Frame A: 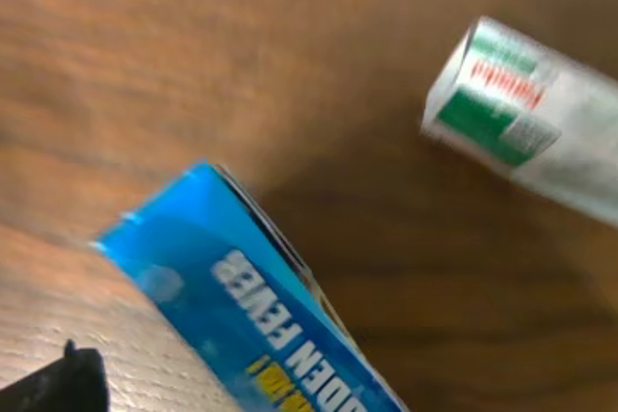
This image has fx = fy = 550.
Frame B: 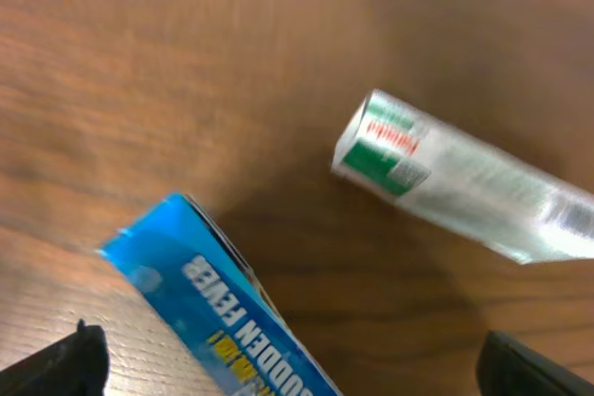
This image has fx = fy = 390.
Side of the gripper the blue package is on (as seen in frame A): left
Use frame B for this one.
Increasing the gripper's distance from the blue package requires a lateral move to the right.
